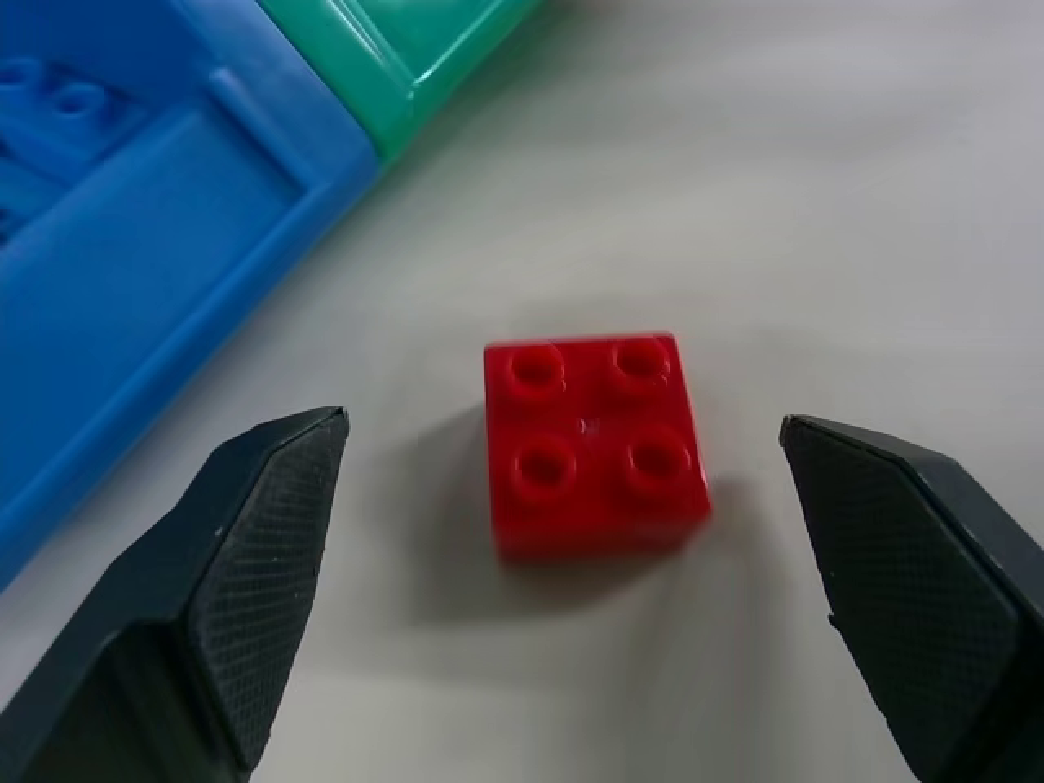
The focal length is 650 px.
[INFO] the red block near (592, 444) width, estimated: 3 cm
